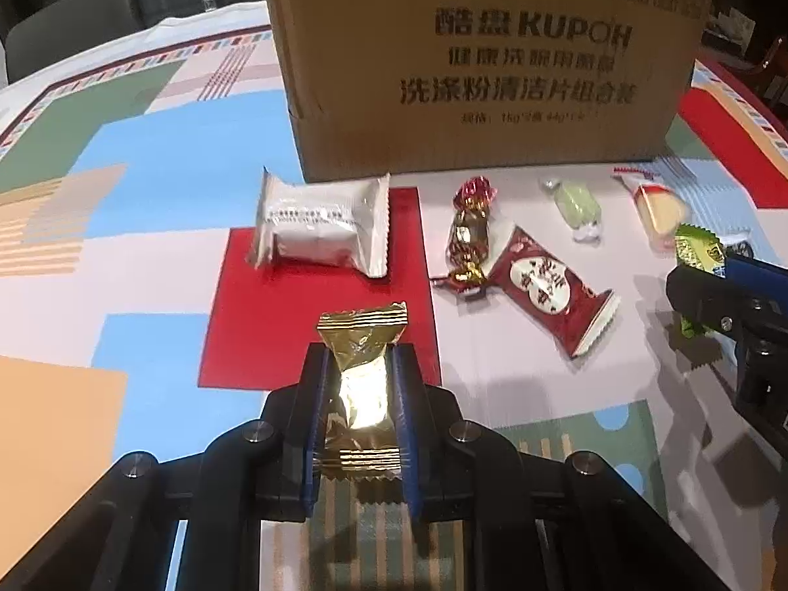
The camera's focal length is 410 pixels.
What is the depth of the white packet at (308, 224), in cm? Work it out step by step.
True size: about 5.7 cm
Edge pixels: (256, 222), (388, 228)
Apparent size = sqrt((388 - 256)^2 + (228 - 222)^2) = 132 px
Distance from the camera = focal length * true size / apparent size = 410 * 5.7 / 132 = 17.7 cm
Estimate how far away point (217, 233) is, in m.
0.199
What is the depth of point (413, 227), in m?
0.189
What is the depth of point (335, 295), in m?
0.170
